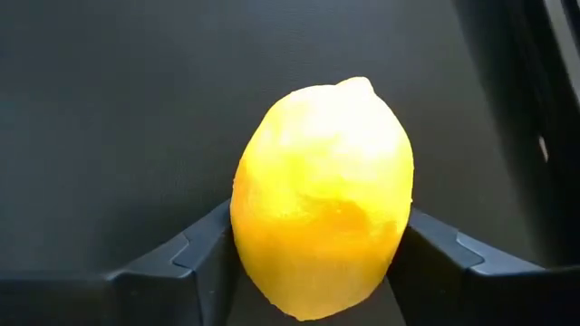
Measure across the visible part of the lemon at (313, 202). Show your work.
True size ≈ 4.9 cm
Edges: (231, 220), (412, 182)
Apparent size = √((412 - 231)² + (220 - 182)²) = 185 px
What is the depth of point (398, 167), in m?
0.074
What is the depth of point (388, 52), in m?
0.131
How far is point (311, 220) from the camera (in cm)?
7.0
